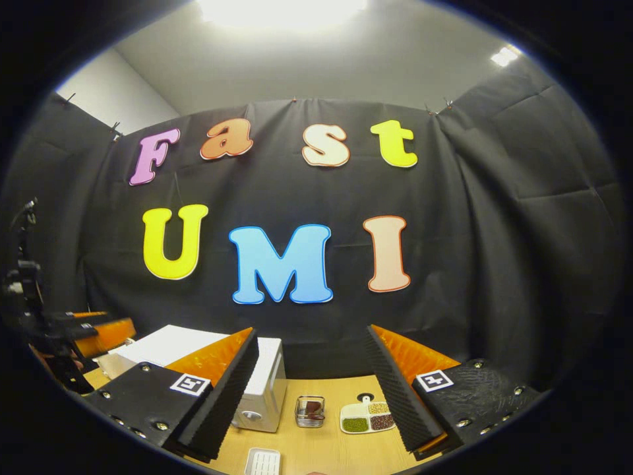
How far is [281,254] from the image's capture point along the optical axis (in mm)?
696

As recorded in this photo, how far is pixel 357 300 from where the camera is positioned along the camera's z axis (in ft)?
2.252

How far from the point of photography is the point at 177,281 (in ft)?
2.127

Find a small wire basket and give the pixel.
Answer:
(310, 410)

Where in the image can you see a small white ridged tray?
[263, 460]

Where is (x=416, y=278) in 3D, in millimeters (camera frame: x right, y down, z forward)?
(370, 170, 707)

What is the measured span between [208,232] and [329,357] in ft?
2.194

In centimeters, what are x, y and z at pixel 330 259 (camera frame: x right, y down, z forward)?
(4.8, 8.4, 70.2)

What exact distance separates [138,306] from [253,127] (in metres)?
0.984

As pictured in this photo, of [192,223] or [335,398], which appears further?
[192,223]

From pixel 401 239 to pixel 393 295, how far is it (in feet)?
0.756

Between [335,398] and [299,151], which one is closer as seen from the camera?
[335,398]

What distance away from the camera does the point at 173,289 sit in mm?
641

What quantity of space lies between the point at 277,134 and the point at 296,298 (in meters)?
0.711

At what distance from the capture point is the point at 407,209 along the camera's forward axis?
0.742 m

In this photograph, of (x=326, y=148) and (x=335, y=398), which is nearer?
(x=335, y=398)

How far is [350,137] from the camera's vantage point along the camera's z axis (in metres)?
0.774

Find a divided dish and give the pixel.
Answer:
[368, 418]

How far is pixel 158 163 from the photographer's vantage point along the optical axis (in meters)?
0.672

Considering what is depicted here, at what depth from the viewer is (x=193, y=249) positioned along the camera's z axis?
2.185ft
